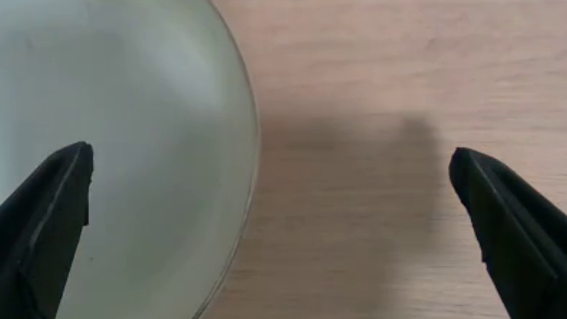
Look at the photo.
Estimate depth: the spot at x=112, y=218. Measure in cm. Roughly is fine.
15 cm from the camera.
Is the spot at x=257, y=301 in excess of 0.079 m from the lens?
yep
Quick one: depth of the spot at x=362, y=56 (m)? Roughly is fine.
About 0.14 m.
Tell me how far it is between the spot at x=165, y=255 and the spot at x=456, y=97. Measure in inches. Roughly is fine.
Just about 4 in.
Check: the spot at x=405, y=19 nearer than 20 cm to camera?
yep
